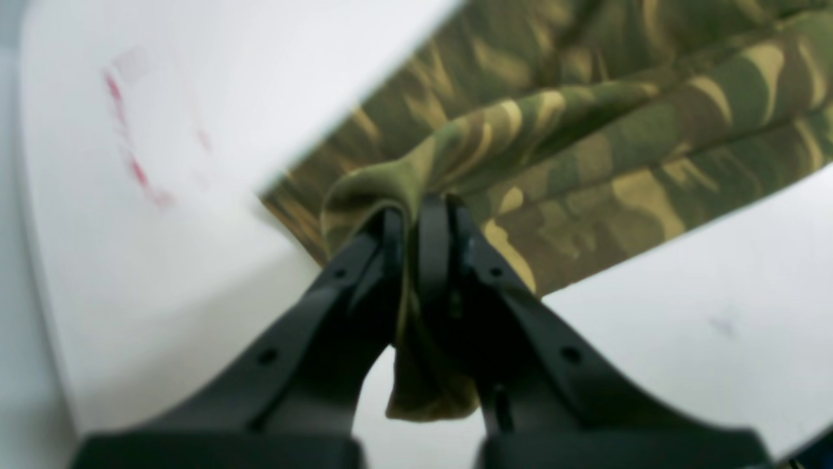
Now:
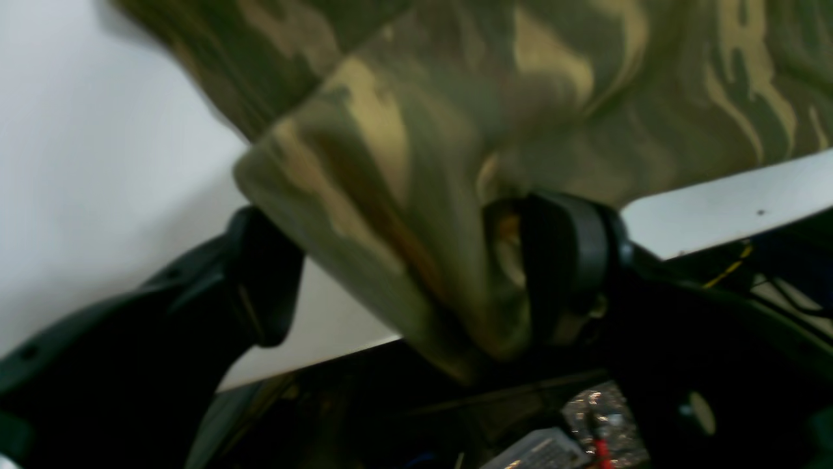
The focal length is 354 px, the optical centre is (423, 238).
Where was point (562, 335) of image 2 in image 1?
on the gripper
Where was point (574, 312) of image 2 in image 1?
on the gripper
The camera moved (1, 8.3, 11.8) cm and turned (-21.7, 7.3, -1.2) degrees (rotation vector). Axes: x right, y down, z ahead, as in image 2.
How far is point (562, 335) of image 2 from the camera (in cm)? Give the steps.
Same point in image 1: it moves with the camera, so can't triangulate
Depth by eye ≈ 8.1 cm
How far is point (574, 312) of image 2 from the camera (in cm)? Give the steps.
Same point in image 1: it moves with the camera, so can't triangulate
Depth by eye ≈ 7.8 cm
